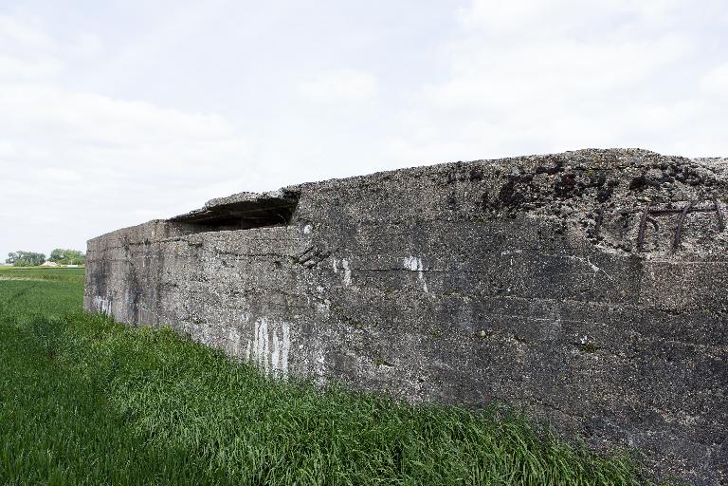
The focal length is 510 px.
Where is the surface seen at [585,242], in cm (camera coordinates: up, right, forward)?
(0, 118, 273)

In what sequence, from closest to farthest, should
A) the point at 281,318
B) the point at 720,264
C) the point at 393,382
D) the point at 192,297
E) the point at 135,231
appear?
the point at 720,264 → the point at 393,382 → the point at 281,318 → the point at 192,297 → the point at 135,231

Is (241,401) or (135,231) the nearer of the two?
(241,401)

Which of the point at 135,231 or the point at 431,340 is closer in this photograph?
the point at 431,340

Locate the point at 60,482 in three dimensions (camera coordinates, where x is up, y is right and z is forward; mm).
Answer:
(-1190, -1510, 2557)

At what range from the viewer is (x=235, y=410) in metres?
3.48

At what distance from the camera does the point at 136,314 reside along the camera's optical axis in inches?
297

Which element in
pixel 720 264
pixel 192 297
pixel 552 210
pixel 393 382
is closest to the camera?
pixel 720 264

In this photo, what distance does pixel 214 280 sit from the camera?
5379 millimetres

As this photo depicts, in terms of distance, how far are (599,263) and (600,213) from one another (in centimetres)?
27

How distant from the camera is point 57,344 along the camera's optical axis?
6223 mm

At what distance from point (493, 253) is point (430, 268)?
0.44m

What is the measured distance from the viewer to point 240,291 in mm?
4910

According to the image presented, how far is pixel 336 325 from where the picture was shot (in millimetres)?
3816

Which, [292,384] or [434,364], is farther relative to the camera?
[292,384]

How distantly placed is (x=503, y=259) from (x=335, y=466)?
148cm

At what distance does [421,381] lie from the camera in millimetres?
3303

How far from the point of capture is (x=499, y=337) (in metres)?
2.97

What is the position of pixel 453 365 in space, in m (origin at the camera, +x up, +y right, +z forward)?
(-0.75, 0.55, 3.15)

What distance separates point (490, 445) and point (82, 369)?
3.93 metres

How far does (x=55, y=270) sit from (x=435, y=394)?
5670 centimetres

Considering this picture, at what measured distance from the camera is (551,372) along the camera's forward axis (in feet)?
9.18

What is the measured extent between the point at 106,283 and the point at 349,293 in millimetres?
7115
